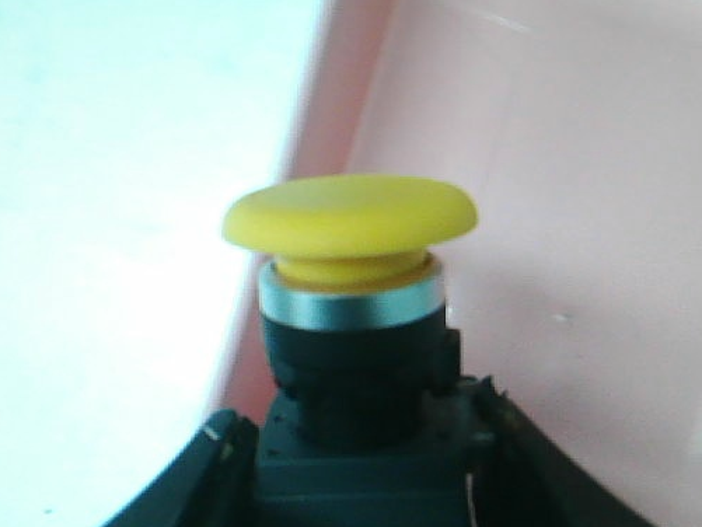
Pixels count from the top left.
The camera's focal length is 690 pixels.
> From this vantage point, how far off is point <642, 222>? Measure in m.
roughly 0.296 metres
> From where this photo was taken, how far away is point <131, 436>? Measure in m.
roughly 0.309 metres
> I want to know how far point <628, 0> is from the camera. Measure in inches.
roughly 11.7 inches
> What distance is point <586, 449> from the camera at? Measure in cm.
roughly 29.5 centimetres
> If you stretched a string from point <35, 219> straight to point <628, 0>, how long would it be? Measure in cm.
roughly 27.7 centimetres
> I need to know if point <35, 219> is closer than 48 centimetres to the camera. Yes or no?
yes
